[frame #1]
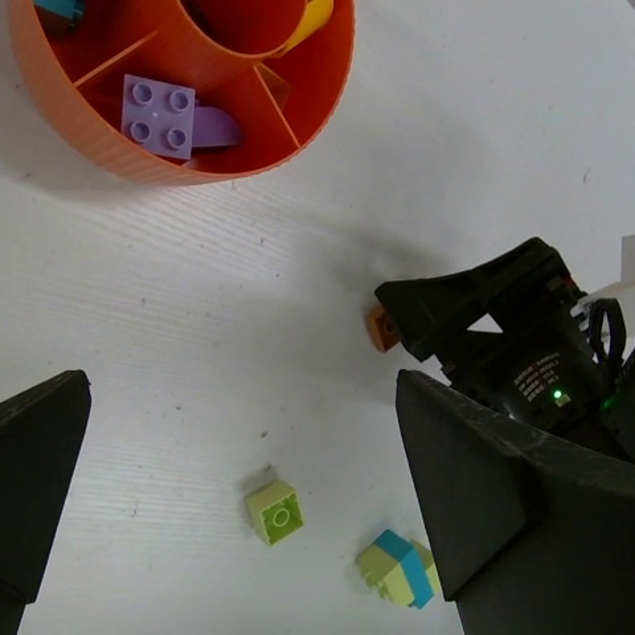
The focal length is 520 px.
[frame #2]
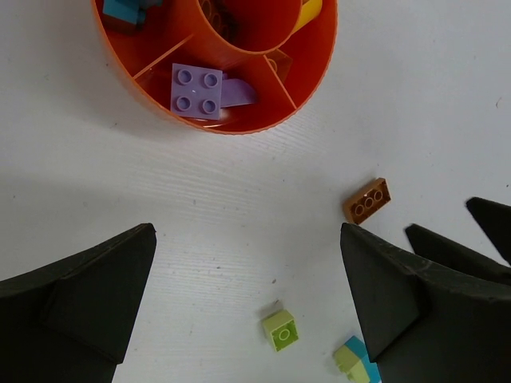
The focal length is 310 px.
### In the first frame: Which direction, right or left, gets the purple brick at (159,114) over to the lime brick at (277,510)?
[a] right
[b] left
a

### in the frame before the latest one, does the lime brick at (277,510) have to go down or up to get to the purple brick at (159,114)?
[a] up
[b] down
a

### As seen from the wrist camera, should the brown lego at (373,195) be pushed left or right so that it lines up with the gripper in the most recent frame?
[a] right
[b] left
b

